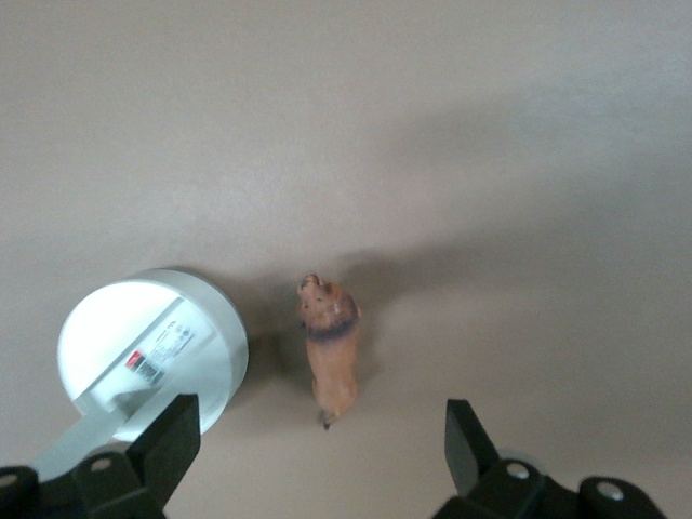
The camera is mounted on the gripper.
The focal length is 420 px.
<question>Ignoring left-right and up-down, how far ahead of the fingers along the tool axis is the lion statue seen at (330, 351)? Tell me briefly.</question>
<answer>Around 2.7 inches forward.</answer>
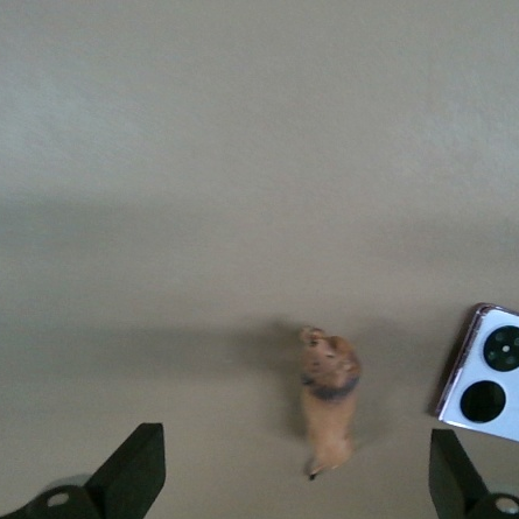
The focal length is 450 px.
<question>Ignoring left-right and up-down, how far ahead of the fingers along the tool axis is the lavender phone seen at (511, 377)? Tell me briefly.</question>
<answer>Around 5.2 inches forward.</answer>
